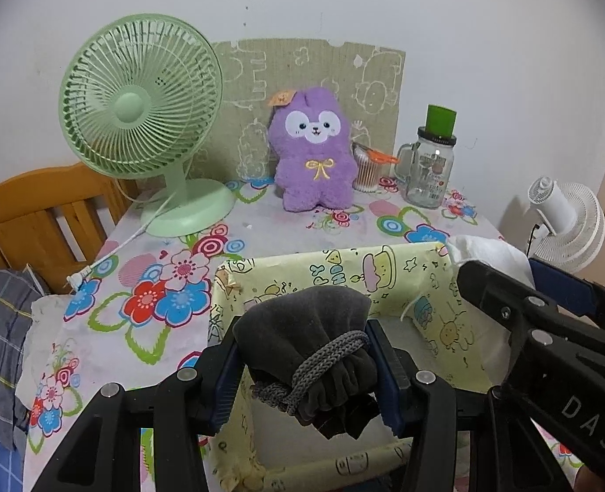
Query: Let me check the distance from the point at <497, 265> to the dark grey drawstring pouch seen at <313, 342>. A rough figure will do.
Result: Around 10 cm.
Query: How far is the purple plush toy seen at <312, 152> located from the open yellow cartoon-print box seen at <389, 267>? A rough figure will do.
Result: Around 25 cm.
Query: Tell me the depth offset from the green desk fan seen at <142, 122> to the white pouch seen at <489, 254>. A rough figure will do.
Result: Around -13 cm.
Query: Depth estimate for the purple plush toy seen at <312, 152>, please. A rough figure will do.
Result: Around 40 cm.
